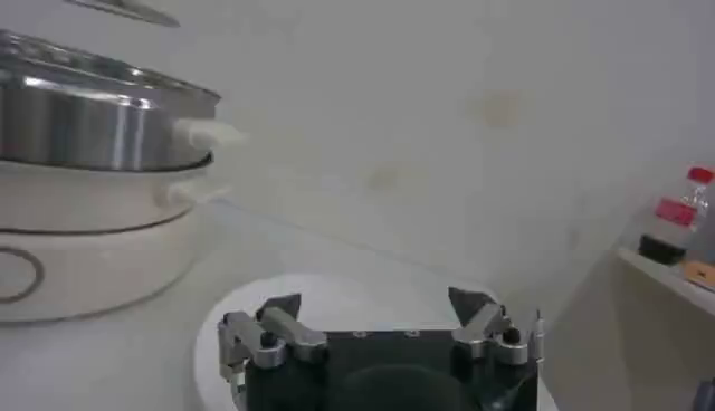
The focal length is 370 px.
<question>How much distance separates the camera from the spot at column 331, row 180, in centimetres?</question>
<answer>67.5 cm</answer>
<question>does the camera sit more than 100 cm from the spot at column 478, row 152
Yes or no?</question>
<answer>No</answer>
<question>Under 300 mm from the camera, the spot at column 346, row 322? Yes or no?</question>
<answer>No</answer>
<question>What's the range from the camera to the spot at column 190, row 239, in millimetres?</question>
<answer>427 mm</answer>
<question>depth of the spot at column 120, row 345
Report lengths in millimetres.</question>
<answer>321 mm</answer>
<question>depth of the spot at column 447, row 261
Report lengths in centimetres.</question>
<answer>69.6 cm</answer>
